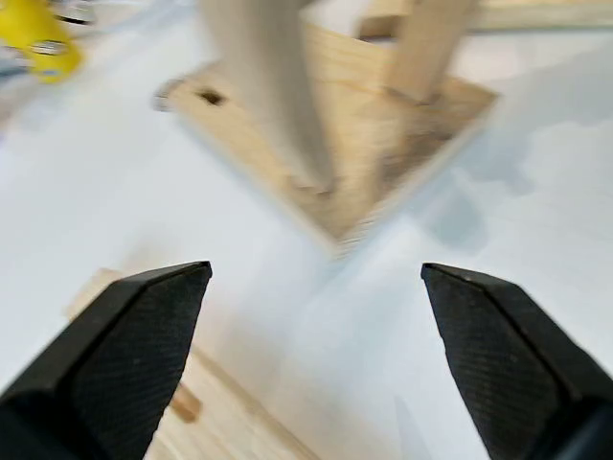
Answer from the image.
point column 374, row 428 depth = 0.14 metres
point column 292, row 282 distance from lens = 0.19 metres
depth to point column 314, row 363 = 0.16 metres
